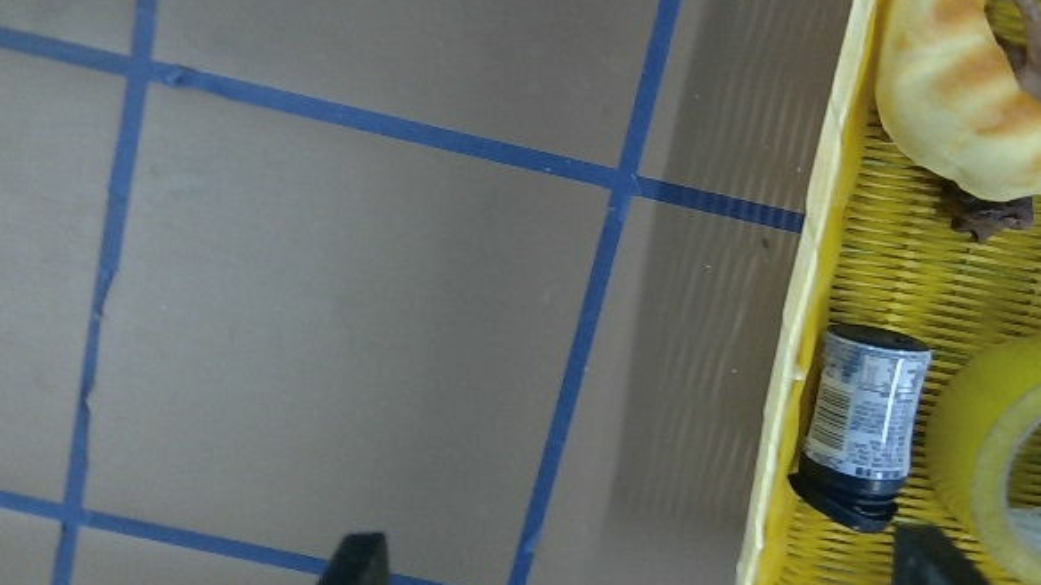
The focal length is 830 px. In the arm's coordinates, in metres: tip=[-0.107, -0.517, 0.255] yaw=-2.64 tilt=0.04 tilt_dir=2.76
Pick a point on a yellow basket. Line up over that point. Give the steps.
Yellow basket: at (808, 354)
Where the gripper would land: (589, 298)
Gap right in the image ≈ 0.096 m
Gap up in the image ≈ -0.018 m
Image right, in the arm's axes = (cos(yaw), sin(yaw)) = (cos(-2.64), sin(-2.64)) = (-0.877, -0.481)
Image up, in the arm's axes = (-sin(yaw), cos(yaw)) = (0.481, -0.877)
Move = gap right × image right + gap up × image up = 0.096 × (-0.877, -0.481) + (-0.018) × (0.481, -0.877) = (-0.093, -0.030) m
Target = tip + move = (-0.107, -0.517) + (-0.093, -0.030) = (-0.200, -0.547) m
Distance to move = √((-0.093)² + (-0.030)²) = 0.098 m
Lined up already (within 0.02 m)? 0.098 ≥ 0.02, so no
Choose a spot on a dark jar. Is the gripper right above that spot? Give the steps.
Dark jar: at (861, 418)
Where the gripper would land: (589, 298)
Gap right in the image ≈ 0.120 m
Gap up in the image ≈ -0.048 m
Image right, in the arm's axes = (cos(yaw), sin(yaw)) = (cos(-2.64), sin(-2.64)) = (-0.877, -0.481)
Image up, in the arm's axes = (-sin(yaw), cos(yaw)) = (0.481, -0.877)
Move = gap right × image right + gap up × image up = 0.120 × (-0.877, -0.481) + (-0.048) × (0.481, -0.877) = (-0.128, -0.016) m
Target = tip + move = (-0.107, -0.517) + (-0.128, -0.016) = (-0.235, -0.533) m
Distance to move = √((-0.128)² + (-0.016)²) = 0.129 m
Lined up (within 0.02 m)? 0.129 ≥ 0.02, so no
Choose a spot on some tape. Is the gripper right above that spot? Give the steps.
Tape: at (977, 443)
Where the gripper would land: (589, 298)
Gap right in the image ≈ 0.174 m
Gap up in the image ≈ -0.063 m
Image right, in the arm's axes = (cos(yaw), sin(yaw)) = (cos(-2.64), sin(-2.64)) = (-0.877, -0.481)
Image up, in the arm's axes = (-sin(yaw), cos(yaw)) = (0.481, -0.877)
Move = gap right × image right + gap up × image up = 0.174 × (-0.877, -0.481) + (-0.063) × (0.481, -0.877) = (-0.183, -0.028) m
Target = tip + move = (-0.107, -0.517) + (-0.183, -0.028) = (-0.290, -0.545) m
Distance to move = √((-0.183)² + (-0.028)²) = 0.185 m
Lined up (within 0.02 m)? 0.185 ≥ 0.02, so no
